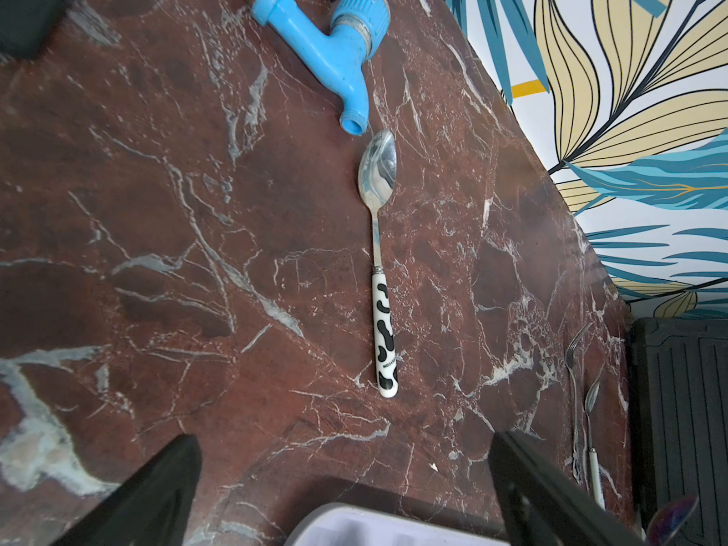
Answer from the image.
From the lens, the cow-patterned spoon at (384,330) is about 8.7 inches away.
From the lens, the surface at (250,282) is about 6.8 inches away.
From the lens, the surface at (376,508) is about 8.5 inches away.
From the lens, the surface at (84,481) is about 4.7 inches away.
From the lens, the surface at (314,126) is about 8.3 inches away.
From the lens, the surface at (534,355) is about 15.5 inches away.
